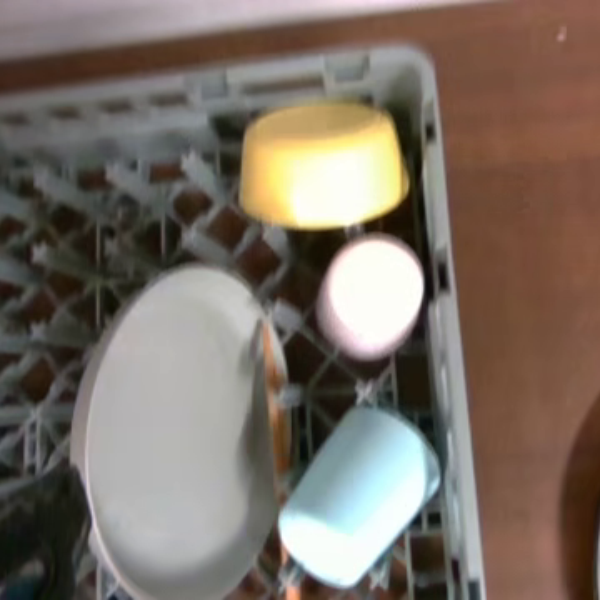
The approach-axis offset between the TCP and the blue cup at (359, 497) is 152 mm.
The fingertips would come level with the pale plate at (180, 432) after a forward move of 174 mm.
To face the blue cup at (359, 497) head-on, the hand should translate 2 mm to the right and 158 mm down.
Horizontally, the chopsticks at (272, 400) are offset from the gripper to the left.
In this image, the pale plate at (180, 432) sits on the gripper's left.
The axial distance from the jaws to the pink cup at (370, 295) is 214 mm.
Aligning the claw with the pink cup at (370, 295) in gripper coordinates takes 9 mm to the right and 64 mm down.
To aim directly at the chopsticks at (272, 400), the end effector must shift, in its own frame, down.
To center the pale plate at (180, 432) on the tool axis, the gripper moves 100 mm to the left and 131 mm down.
